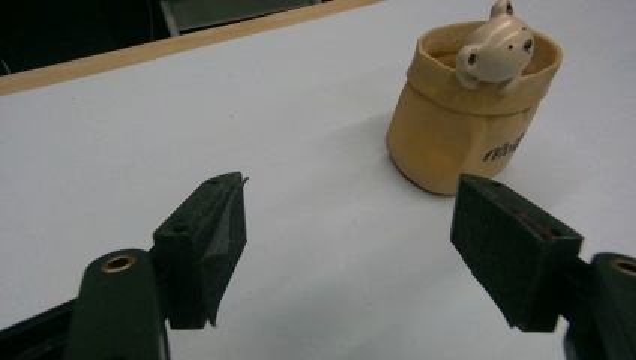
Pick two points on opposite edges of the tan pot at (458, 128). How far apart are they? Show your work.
Physical size ≈ 7.3 cm
Edges: (407, 73), (523, 132)
Size in the image = √((523 - 407)² + (132 - 73)²) = 130 px
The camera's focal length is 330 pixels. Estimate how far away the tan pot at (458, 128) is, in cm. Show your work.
Distance = focal length · physical size / size in the image = 330 · 7.3 / 130 = 18.5 cm
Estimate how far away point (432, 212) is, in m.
0.196
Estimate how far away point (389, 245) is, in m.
0.181
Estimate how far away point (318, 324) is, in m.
0.152
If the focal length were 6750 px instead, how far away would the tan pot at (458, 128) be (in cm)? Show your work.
Distance = focal length · physical size / size in the image = 6750 · 7.3 / 130 = 379.0 cm
